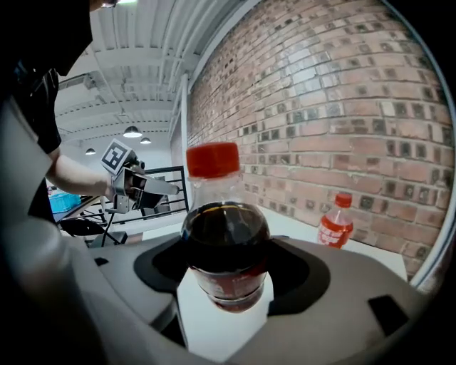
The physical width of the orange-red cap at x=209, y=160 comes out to two centimetres.
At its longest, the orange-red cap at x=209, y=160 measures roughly four centimetres.
